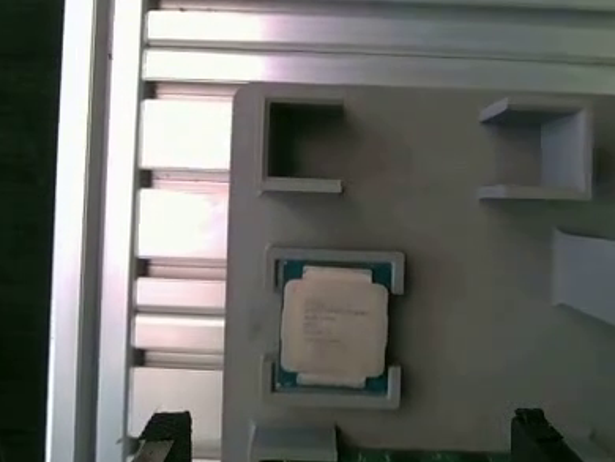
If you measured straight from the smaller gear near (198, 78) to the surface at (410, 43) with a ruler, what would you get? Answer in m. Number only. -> not visible
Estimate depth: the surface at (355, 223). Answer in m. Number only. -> 0.272
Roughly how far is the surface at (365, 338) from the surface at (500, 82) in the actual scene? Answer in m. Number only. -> 0.127
